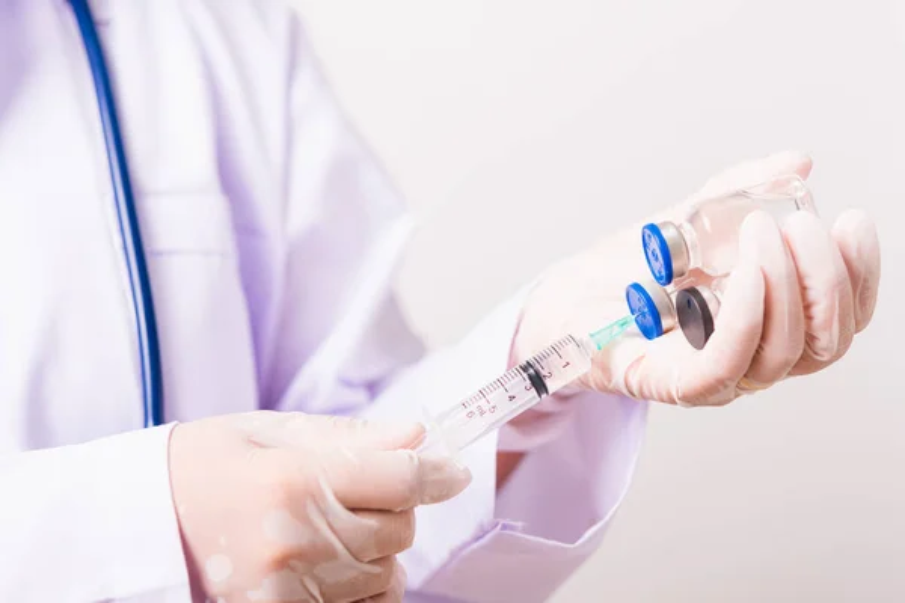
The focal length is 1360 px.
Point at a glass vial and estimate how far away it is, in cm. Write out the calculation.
Position in the image: (718, 228)
Edge pixels: (647, 264), (804, 184)
Apparent size = √((804 - 647)² + (264 - 184)²) = 176 px
Real size ≈ 5.8 cm
Distance = focal length · real size / apparent size = 1360 · 5.8 / 176 = 44.8 cm
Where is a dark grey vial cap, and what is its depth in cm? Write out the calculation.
Position in the image: (694, 317)
Edge pixels: (688, 288), (702, 348)
Apparent size = √((702 - 688)² + (348 - 288)²) = 62 px
Real size ≈ 2.0 cm
Distance = focal length · real size / apparent size = 1360 · 2.0 / 62 = 43.9 cm
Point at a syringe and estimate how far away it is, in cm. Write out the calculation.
Position in the image: (516, 389)
Edge pixels: (418, 451), (634, 317)
Apparent size = √((634 - 418)² + (451 - 317)²) = 254 px
Real size ≈ 8.6 cm
Distance = focal length · real size / apparent size = 1360 · 8.6 / 254 = 46.0 cm
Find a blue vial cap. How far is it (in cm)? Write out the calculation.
Position in the image: (658, 254)
Edge pixels: (649, 225), (665, 285)
Apparent size = √((665 - 649)² + (285 - 225)²) = 62 px
Real size ≈ 2.0 cm
Distance = focal length · real size / apparent size = 1360 · 2.0 / 62 = 43.9 cm
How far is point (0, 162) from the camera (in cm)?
46.0
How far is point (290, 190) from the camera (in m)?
0.534
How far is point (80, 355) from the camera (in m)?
0.462
